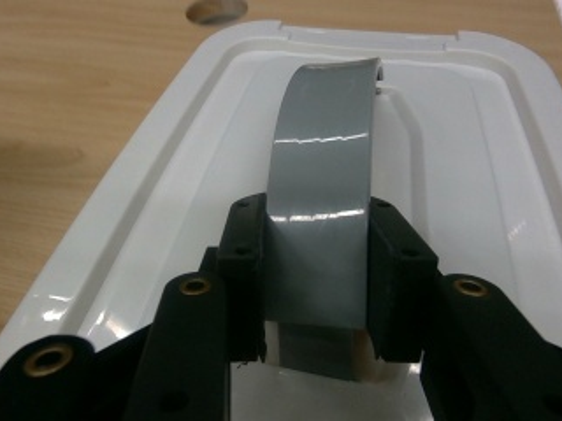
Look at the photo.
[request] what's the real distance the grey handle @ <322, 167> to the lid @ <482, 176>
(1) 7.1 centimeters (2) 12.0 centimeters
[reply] 2
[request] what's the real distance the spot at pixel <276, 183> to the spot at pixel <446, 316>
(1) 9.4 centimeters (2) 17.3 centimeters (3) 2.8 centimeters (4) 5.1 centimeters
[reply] 4
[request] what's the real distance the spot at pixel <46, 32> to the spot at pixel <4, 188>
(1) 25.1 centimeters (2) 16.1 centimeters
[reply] 2
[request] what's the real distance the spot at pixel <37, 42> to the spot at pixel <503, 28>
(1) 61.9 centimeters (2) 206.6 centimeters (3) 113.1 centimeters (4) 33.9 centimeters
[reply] 4
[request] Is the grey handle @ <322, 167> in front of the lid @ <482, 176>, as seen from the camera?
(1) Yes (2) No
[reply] 1
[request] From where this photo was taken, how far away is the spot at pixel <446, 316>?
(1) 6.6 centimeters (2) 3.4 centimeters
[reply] 1
